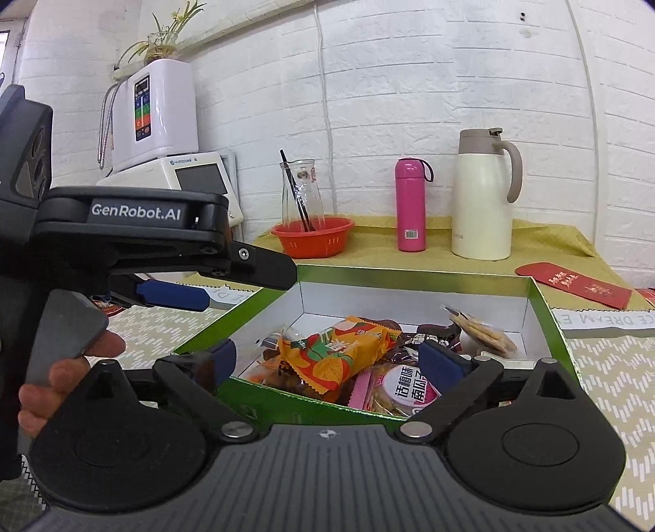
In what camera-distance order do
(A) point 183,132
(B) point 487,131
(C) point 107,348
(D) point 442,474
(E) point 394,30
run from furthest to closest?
(A) point 183,132, (E) point 394,30, (B) point 487,131, (C) point 107,348, (D) point 442,474

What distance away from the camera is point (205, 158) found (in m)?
0.752

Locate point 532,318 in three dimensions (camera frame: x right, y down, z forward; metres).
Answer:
(0.202, 0.052, 0.252)

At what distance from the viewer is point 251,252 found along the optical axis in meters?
0.136

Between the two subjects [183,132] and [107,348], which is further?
[183,132]

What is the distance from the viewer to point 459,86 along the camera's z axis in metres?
0.558

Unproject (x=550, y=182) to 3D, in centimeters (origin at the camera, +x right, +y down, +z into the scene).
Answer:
(50.8, -19.3, 54.6)

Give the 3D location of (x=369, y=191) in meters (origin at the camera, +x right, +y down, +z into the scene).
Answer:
(0.096, -0.181, 0.721)

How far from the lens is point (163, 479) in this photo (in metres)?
0.037

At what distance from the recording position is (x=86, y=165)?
2.542 ft

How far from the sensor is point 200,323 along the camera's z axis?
1.296ft

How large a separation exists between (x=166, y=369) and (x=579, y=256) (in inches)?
29.02

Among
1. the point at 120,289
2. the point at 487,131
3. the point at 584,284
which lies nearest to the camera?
the point at 120,289

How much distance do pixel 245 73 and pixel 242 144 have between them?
21.7 centimetres

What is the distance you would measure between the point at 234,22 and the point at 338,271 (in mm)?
818

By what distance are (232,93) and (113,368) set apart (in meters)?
0.900

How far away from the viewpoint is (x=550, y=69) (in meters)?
0.450

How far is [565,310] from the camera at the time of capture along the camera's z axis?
1.044 feet

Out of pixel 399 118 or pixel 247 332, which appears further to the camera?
pixel 399 118

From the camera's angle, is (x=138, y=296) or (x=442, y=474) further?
(x=138, y=296)

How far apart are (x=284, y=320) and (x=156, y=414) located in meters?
0.303

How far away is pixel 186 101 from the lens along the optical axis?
2.251 ft

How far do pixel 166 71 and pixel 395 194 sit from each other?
68.3 cm
